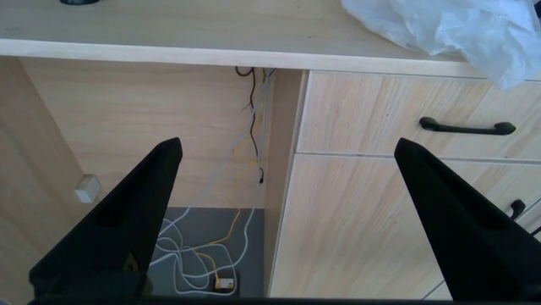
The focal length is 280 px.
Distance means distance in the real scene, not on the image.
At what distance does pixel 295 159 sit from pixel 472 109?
0.259 meters

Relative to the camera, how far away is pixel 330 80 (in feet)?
1.141

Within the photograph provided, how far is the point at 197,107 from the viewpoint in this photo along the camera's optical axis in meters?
0.918

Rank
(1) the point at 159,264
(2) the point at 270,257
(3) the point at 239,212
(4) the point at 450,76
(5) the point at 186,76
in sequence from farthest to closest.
(3) the point at 239,212
(1) the point at 159,264
(5) the point at 186,76
(2) the point at 270,257
(4) the point at 450,76

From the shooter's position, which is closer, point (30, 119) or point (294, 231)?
point (294, 231)

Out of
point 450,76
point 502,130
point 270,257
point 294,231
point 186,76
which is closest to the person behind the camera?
point 450,76

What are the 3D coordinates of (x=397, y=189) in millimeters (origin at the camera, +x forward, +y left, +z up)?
(489, -229, -59)

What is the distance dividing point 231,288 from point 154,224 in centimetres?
107.0

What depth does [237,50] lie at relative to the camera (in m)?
0.325

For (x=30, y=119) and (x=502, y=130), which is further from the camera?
(x=30, y=119)

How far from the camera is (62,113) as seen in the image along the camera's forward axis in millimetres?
917

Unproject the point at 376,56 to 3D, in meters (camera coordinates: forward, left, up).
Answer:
(0.329, -0.129, 0.119)

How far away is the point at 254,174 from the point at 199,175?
23.1 centimetres

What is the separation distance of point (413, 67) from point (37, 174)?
1056mm

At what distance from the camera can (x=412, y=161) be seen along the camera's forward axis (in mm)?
118

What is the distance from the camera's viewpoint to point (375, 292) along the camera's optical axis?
78.5cm

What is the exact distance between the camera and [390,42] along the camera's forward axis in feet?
1.176

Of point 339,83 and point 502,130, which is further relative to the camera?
point 502,130

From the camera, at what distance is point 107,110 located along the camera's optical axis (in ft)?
3.008

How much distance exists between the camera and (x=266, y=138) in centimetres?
100.8

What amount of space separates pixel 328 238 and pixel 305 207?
0.408 ft

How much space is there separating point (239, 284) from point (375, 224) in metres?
0.699

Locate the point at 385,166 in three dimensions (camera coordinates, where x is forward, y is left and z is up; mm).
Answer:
(450, -191, -17)
